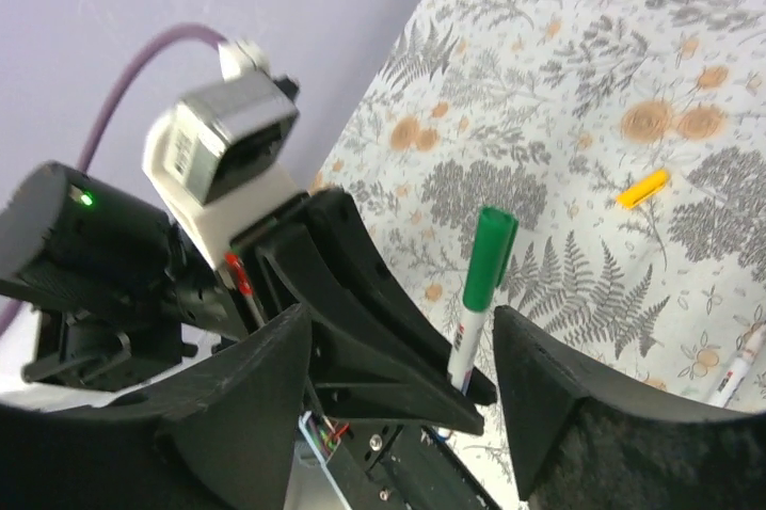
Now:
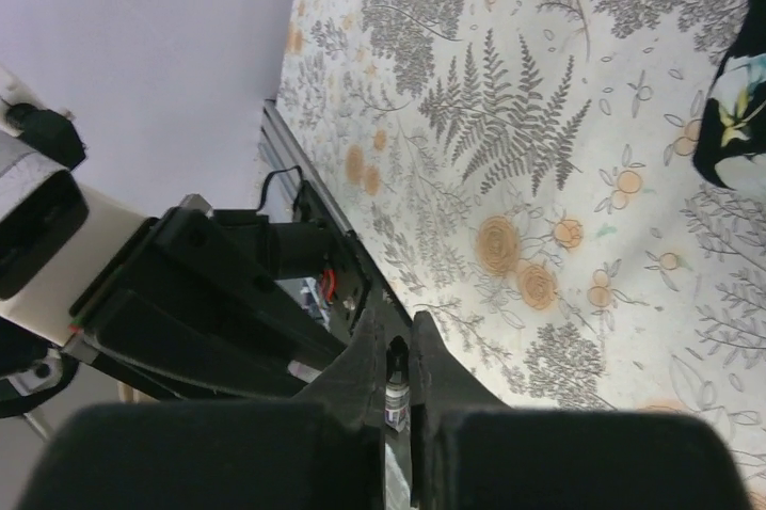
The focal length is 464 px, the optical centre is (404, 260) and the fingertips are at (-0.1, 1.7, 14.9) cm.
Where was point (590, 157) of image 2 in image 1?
[671, 336]
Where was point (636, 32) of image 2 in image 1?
[705, 260]
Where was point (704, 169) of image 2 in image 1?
out of view
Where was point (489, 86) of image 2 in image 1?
[569, 271]
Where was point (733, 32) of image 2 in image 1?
out of view
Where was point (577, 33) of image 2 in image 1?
[655, 251]
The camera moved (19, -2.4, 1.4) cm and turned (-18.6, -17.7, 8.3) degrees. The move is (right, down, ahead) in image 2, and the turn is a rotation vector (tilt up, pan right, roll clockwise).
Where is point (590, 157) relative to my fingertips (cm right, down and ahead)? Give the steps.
Same point in image 1: (671, 336)
Lens distortion: small
With the camera's turn undone = (671, 336) rotated by (18.6, 17.7, -8.3) degrees = (919, 119)
Disparity in x = 919 - 590 = 329 px
Pixels from centre = 919 - 404 = 515 px
Depth = (focal length × move right - pixels from centre × move ahead) / disparity = (464 × 19 - 515 × 1.4) / 329 = (8816 - 721) / 329 = 8095 / 329 = 24.6 cm
Right of the camera = (x - centre x) × depth / focal length = (590 - 404) × 24.6 / 464 = 9.9 cm
Down from the camera = (y - centre y) × depth / focal length = (157 - 260) × 24.6 / 464 = -5.5 cm
Offset = (right, down, depth) - fingertips = (9.9, -5.5, 24.6) - (-0.1, 1.7, 14.9) = (10.0, -7.2, 9.7) cm
Between the fingers? no
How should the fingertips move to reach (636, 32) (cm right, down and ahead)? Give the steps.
Same point in image 1: (705, 260)
Lens distortion: small
With the camera's turn undone = (705, 260) rotated by (18.6, 17.7, -8.3) degrees = (997, -3)
Disparity in x = 997 - 636 = 361 px
Pixels from centre = 997 - 404 = 593 px
Depth = (focal length × move right - pixels from centre × move ahead) / disparity = (464 × 19 - 593 × 1.4) / 361 = (8816 - 830.2) / 361 = 7985.8 / 361 = 22.1 cm
Right of the camera ≈ 11.2 cm
Down from the camera ≈ -11.0 cm
Offset = (right, down, depth) - fingertips = (11.2, -11.0, 22.1) - (-0.1, 1.7, 14.9) = (11.3, -12.7, 7.2) cm
Between the fingers? no
